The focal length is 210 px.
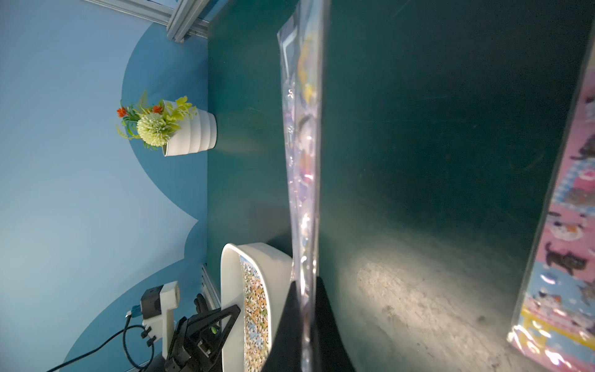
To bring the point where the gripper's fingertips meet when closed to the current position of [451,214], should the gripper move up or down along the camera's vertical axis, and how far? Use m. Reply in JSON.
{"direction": "up", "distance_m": 0.028}

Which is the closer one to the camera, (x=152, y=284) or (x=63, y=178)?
(x=63, y=178)

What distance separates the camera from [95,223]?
561mm

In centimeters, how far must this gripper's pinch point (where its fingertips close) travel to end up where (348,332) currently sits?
17.8

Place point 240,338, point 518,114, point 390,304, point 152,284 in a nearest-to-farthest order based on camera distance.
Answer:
point 518,114, point 390,304, point 240,338, point 152,284

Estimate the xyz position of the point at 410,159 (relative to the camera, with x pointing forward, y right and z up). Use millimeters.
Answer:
(169, 92, 15)

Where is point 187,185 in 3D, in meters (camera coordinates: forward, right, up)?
(0.668, -0.348, -0.017)

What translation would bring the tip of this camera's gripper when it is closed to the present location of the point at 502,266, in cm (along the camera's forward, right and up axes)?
(3.4, 12.3, 0.1)

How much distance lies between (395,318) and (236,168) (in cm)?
37.6

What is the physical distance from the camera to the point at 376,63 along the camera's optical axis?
7.41 inches

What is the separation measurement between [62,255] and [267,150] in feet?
2.064

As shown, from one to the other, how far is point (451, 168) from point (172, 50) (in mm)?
697

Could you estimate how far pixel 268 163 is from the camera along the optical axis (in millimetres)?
347

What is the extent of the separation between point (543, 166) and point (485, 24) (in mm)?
87

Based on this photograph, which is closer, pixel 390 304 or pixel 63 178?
pixel 390 304

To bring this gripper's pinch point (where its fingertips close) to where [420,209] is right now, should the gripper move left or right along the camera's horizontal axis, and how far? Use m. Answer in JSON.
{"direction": "right", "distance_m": 0.093}

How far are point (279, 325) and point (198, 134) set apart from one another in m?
0.523

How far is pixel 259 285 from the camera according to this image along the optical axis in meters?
0.325

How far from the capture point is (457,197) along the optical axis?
0.145 meters

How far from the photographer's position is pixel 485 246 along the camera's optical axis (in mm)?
135

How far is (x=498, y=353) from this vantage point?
132 mm

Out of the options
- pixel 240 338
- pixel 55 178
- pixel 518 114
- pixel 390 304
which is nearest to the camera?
pixel 518 114

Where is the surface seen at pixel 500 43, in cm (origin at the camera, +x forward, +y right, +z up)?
(12.4, 12.2, 7.6)

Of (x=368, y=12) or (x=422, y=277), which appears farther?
(x=368, y=12)

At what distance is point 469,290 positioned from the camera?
0.466 feet

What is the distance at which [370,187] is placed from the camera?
0.651ft

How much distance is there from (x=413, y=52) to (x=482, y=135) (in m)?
0.078
